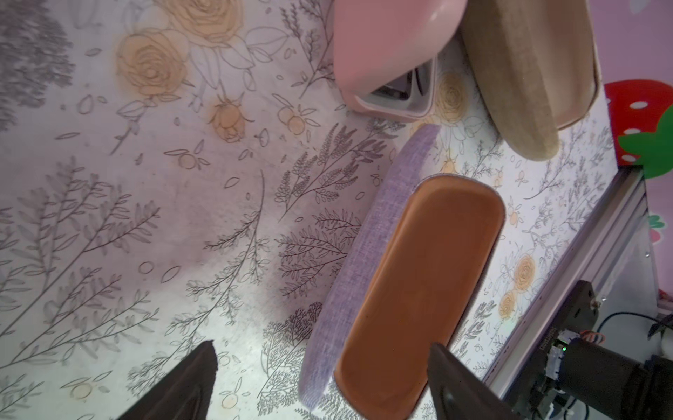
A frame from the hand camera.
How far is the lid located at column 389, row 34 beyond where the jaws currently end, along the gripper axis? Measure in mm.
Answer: 61 millimeters
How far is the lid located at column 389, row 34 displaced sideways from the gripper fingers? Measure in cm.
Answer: 2.6 centimeters to the right
